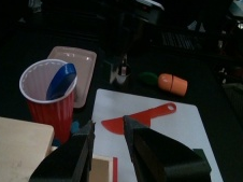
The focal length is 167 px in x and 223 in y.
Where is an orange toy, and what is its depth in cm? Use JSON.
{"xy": [172, 83], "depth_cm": 40.4}
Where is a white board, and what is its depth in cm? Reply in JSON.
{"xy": [167, 129], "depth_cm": 35.4}
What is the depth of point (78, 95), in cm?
39.9
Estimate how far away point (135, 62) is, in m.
0.503
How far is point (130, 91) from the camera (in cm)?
42.4
